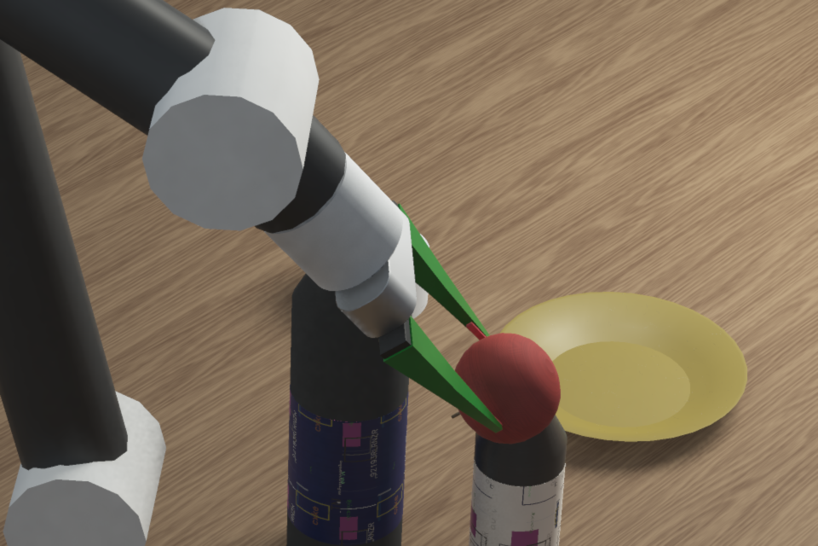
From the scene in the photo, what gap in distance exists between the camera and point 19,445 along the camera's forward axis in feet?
7.522

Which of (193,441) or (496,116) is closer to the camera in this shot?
(193,441)

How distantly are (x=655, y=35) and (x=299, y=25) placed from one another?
345 millimetres

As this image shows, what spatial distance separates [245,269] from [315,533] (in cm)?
42.6

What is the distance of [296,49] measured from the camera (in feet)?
6.883

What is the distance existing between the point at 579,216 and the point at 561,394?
276 millimetres

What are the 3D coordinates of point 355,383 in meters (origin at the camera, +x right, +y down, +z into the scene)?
(-0.039, 0.080, 2.418)

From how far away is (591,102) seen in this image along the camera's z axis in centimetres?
312.4

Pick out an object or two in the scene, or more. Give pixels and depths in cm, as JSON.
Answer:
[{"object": "bottle", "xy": [342, 430], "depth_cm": 244.1}]

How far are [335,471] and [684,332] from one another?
446 mm

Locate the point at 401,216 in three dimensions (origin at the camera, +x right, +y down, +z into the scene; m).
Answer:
(-0.005, -0.037, 2.157)

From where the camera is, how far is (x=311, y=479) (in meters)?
2.476

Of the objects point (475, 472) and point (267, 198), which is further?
point (475, 472)

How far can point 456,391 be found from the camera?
2.182m

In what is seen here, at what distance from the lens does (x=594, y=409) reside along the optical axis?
2.715 m

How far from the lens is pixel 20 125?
2.152 m

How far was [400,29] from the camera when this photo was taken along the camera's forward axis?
3.224m

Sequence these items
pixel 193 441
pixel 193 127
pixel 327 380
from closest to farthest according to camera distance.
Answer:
pixel 193 127 → pixel 327 380 → pixel 193 441
